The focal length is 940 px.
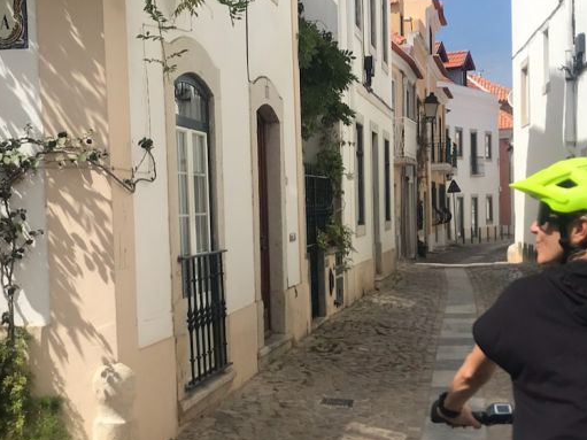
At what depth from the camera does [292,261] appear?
33.4 feet

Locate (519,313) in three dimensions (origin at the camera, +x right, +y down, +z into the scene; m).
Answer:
(0.50, 0.20, 2.12)

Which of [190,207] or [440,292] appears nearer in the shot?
[190,207]

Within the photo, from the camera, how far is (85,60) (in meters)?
5.16

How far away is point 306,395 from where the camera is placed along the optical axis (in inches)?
312

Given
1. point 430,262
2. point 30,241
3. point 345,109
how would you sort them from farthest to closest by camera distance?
point 430,262, point 345,109, point 30,241

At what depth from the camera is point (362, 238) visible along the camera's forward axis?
16.0 meters

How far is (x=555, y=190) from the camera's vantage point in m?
2.19

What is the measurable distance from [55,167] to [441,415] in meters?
3.28

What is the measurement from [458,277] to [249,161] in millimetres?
12170

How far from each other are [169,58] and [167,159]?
0.68 m

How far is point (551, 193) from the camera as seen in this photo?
7.17ft

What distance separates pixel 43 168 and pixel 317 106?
7058 mm

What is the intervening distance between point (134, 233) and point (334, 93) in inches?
272

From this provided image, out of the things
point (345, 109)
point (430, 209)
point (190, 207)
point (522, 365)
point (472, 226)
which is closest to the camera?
point (522, 365)

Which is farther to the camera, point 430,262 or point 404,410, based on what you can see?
point 430,262

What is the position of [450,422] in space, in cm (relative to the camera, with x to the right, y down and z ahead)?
(41, 53, 252)

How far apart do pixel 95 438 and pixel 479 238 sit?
137 feet

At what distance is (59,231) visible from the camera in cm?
522

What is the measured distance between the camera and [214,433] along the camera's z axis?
6.52 m

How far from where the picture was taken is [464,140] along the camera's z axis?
43.5 metres

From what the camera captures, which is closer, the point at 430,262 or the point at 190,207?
the point at 190,207

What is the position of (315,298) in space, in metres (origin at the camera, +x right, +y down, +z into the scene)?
(0.27, 1.00, 12.22)
